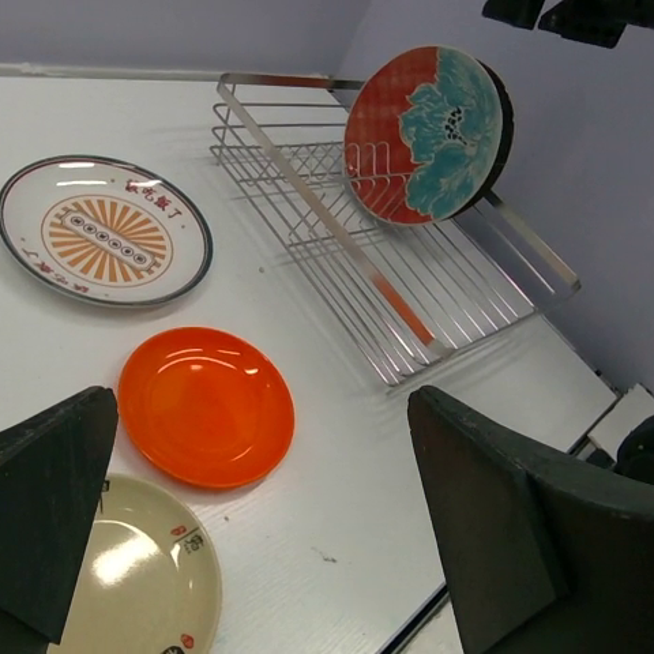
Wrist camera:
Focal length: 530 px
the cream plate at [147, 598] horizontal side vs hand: Left.
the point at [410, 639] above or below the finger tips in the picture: Below.
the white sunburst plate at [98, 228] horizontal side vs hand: Left.
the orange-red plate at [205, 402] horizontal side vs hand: Left.
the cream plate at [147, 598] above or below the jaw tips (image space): Below.
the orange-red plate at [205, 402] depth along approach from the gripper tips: 15.9 cm.
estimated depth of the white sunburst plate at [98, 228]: 52.0 cm.
